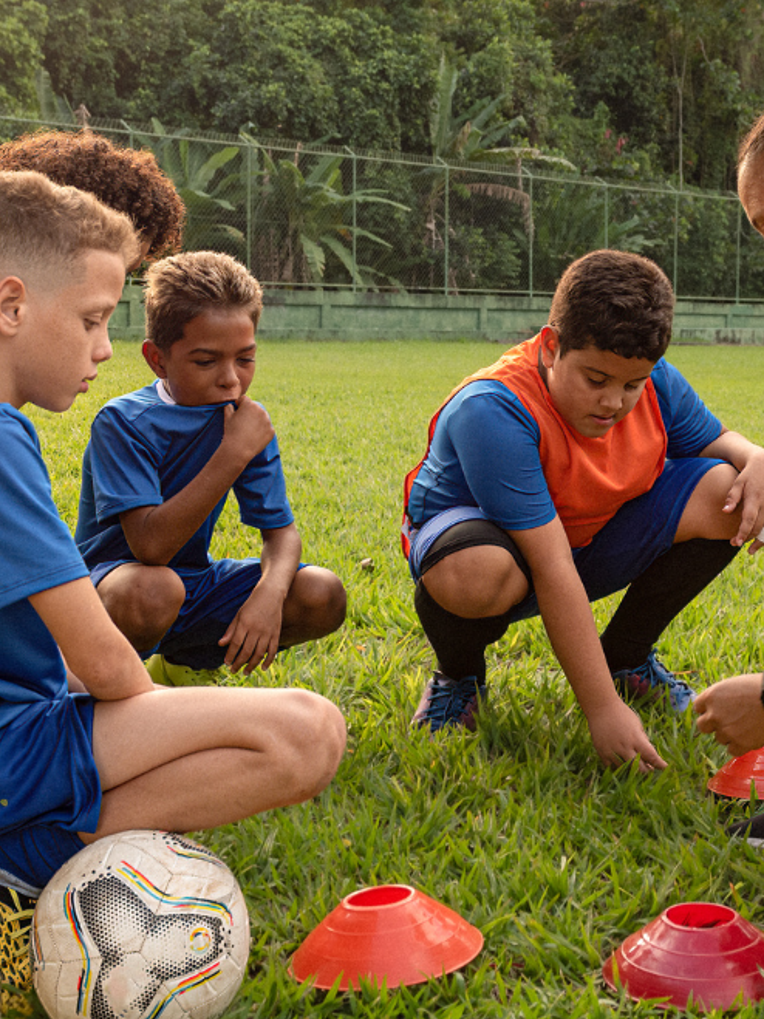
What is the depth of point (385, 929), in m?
2.184
